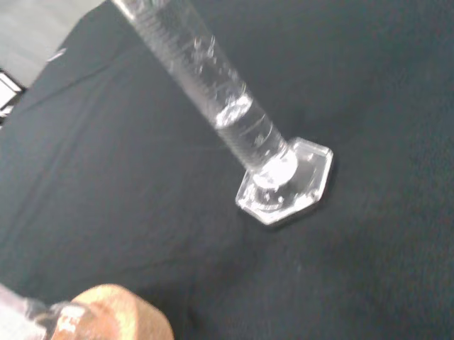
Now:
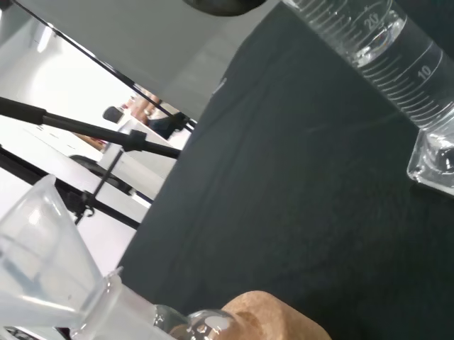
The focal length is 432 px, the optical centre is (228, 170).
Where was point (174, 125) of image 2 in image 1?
out of view
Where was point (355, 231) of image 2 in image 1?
[193, 238]
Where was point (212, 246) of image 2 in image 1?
[50, 231]
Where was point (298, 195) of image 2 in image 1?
[145, 197]
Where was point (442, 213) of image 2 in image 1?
[256, 234]
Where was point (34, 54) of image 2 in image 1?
out of view
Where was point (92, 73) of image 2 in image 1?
out of view
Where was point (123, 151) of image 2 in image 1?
out of view
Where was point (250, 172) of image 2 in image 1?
[95, 163]
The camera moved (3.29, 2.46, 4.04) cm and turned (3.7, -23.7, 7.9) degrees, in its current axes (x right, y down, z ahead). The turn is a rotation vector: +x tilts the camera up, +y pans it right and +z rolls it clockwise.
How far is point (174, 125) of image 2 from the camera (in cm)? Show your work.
In image 1: out of view, so can't triangulate
Depth ≈ 308.0 cm
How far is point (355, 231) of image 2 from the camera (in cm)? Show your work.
In image 1: (193, 238)
Lens distortion: small
Corrected for the turn = (193, 238) rotated by (-3.7, 23.7, -7.9) degrees = (390, 264)
Parallax in x = 390 - 355 = 35 px
Pixels from centre = 390 - 228 = 162 px
Depth = (focal length × move right - pixels from centre × move ahead) / parallax = (432 × 3.29 - 162 × 4.04) / 35 = (1421.28 - 654.48) / 35 = 766.8 / 35 = 21.9 cm
